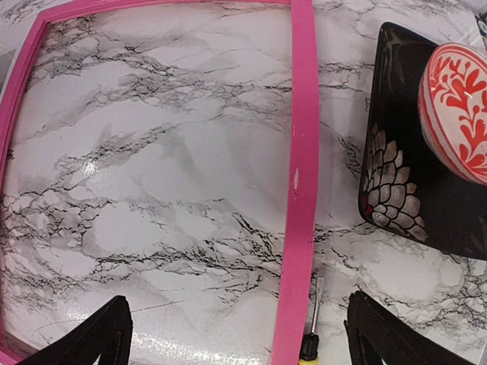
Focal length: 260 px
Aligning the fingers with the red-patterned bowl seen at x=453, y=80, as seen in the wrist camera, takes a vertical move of 9.3 centimetres up.
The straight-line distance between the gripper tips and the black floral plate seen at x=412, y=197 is 16.8 centimetres.
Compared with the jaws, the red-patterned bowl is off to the right.
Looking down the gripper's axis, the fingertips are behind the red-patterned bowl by 7.5 centimetres.
